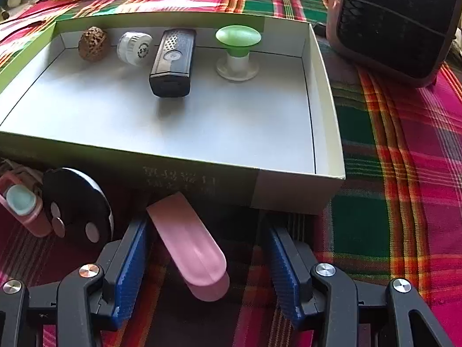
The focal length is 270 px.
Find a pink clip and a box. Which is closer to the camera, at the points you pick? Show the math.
Pink clip: pixel (200, 261), depth ≈ 9.3 cm
Box: pixel (261, 141), depth ≈ 15.7 cm
Comparison: 9.3 < 15.7
Closer to the camera: pink clip
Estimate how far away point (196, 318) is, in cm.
10.0
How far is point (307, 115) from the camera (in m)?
0.169
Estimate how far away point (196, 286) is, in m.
0.088
